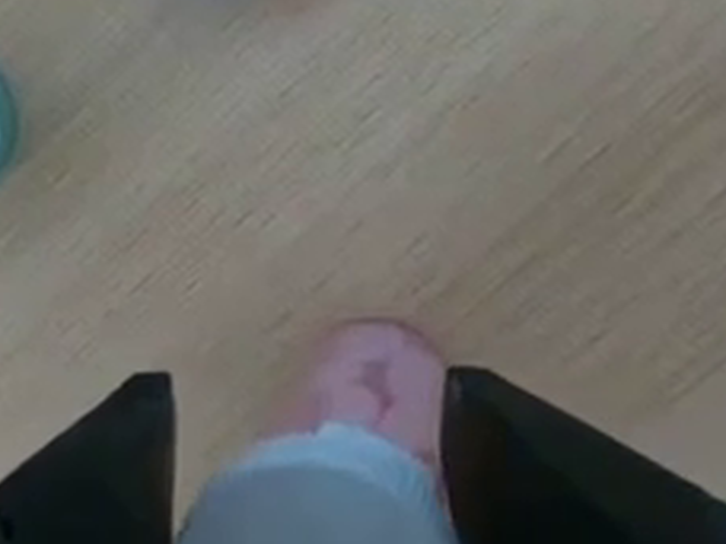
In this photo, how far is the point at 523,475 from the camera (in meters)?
0.086

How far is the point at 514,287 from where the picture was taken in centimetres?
19.4

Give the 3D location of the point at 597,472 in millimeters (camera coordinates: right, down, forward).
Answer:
(17, 15, 83)

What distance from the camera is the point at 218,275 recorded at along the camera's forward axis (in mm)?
196

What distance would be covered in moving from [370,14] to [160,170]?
0.159ft

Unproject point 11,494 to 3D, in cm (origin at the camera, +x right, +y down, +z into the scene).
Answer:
(-2.6, 1.6, 7.3)

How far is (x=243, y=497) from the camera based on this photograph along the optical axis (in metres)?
0.093

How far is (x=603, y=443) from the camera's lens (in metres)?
0.090

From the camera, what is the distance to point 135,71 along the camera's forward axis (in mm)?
189

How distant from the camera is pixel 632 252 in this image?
0.628 feet

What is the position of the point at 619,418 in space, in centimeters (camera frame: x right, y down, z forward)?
(4.5, 2.6, 19.7)

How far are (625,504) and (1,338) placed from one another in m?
0.158

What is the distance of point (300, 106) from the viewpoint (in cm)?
18.9

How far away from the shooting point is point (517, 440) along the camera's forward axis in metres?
0.088
